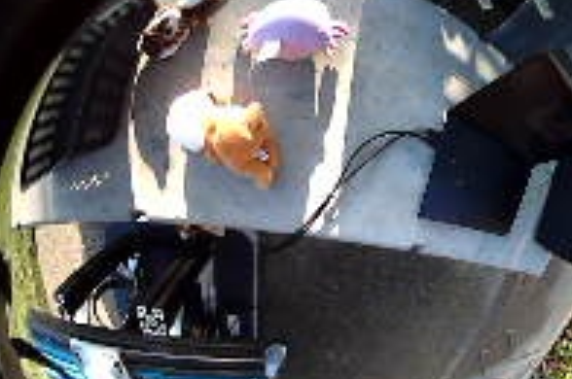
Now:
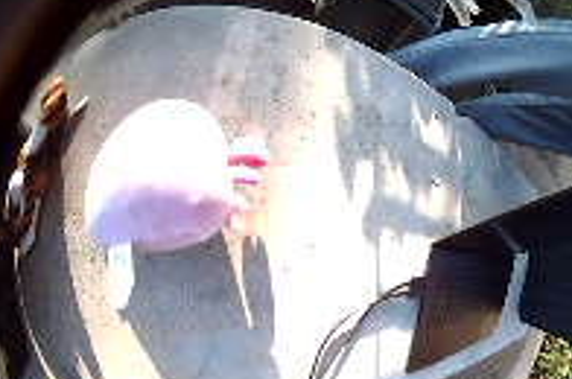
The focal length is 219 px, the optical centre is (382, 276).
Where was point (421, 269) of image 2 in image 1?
[440, 126]
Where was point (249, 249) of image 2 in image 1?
[328, 70]
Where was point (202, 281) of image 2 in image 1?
[292, 86]
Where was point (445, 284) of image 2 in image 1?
[458, 147]
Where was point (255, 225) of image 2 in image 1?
[331, 65]
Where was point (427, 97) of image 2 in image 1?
[455, 23]
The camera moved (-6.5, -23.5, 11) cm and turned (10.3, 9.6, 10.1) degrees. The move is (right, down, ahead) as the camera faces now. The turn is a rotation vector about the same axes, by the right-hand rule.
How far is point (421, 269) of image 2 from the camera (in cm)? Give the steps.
In image 1: (440, 126)
Lens distortion: too large to triangulate
Depth ≈ 35.3 cm
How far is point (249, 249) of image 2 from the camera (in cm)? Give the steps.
In image 1: (328, 70)
Lens distortion: too large to triangulate
Depth ≈ 20.3 cm
